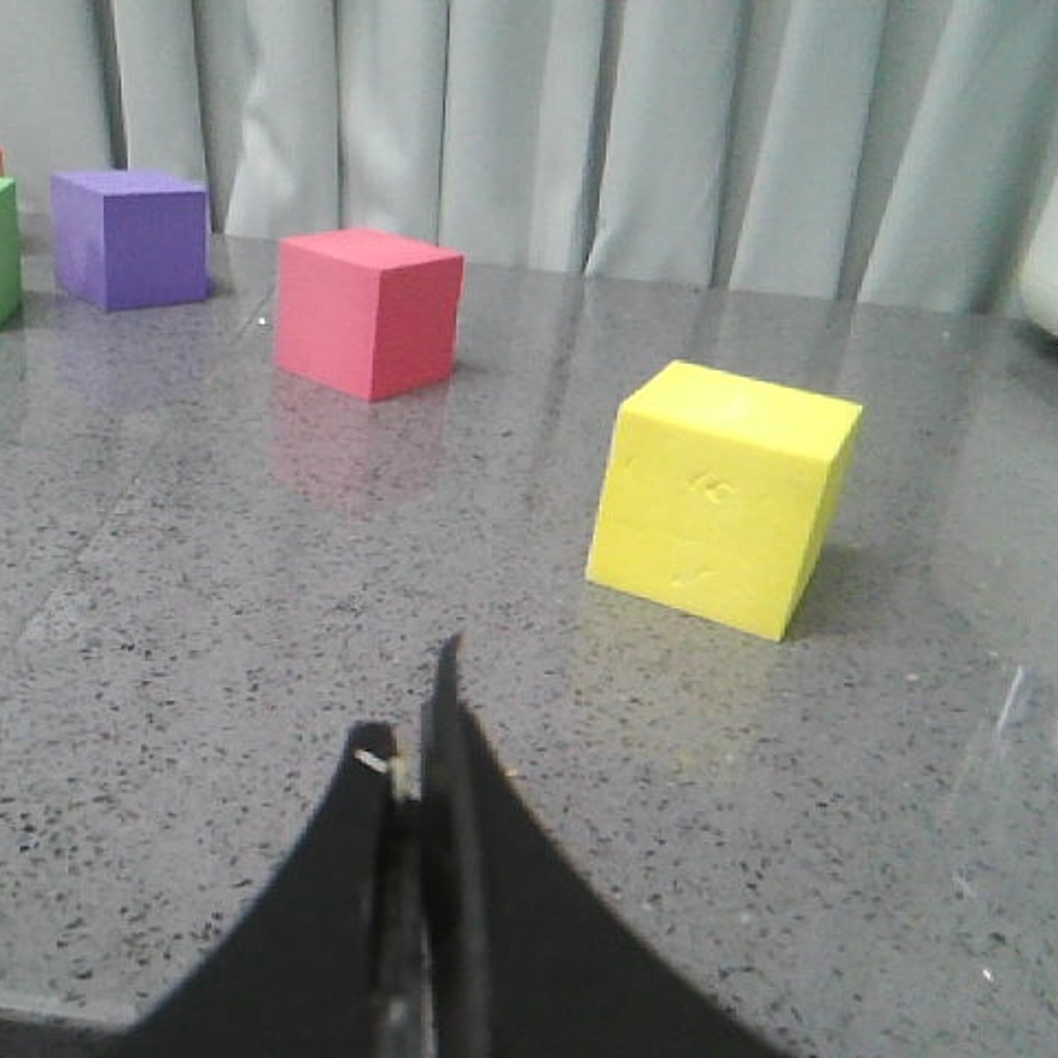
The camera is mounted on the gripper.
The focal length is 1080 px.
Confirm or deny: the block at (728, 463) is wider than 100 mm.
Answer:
Nope
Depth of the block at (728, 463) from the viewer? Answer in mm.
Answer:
313
